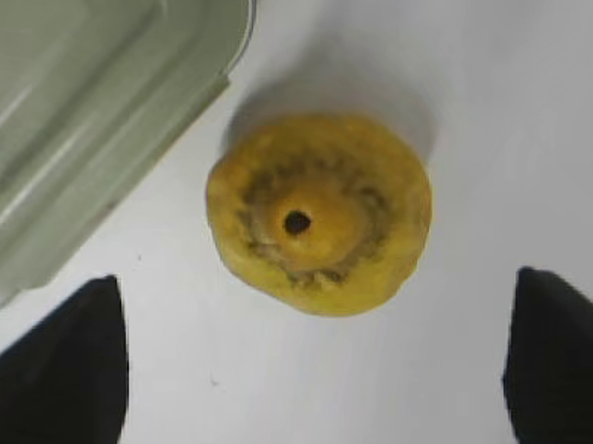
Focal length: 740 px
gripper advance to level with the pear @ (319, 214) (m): 0.069
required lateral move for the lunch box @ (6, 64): left
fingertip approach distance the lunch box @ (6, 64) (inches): 3.8
